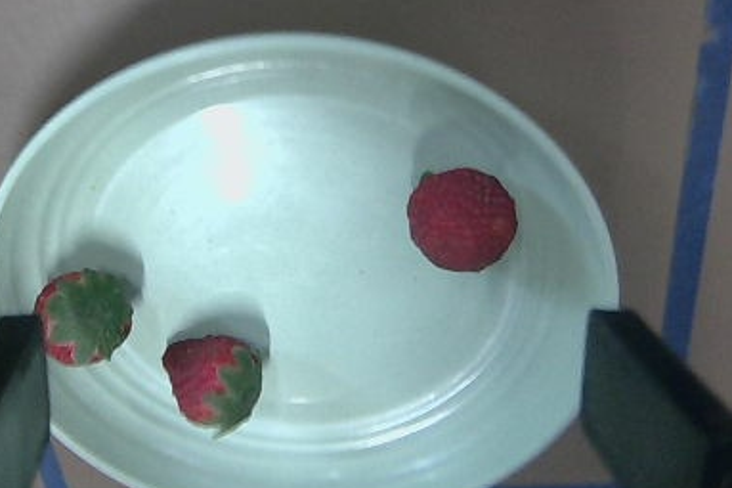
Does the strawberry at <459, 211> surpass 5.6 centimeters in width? no
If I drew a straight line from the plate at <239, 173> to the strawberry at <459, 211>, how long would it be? About 6.7 centimeters.
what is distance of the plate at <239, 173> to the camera 27.4 centimeters from the camera.
